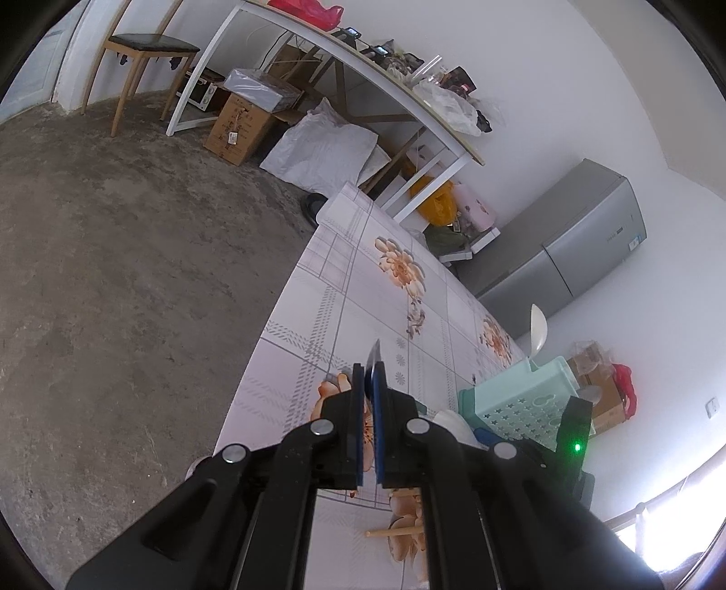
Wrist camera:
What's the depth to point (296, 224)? 118 cm
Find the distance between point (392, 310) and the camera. 35 cm
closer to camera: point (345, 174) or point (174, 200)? Point (174, 200)
